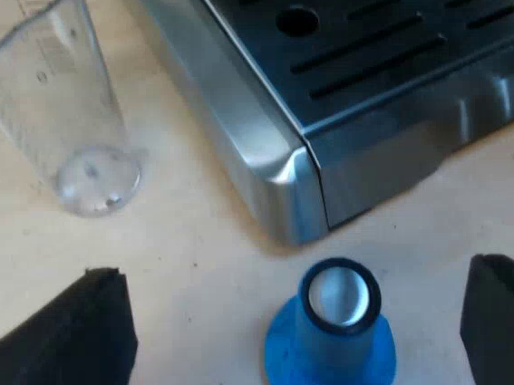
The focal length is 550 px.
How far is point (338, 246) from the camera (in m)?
0.247
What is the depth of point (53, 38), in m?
0.170
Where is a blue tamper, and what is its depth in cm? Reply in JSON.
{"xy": [329, 337], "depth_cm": 15.8}
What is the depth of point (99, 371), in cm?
10.2
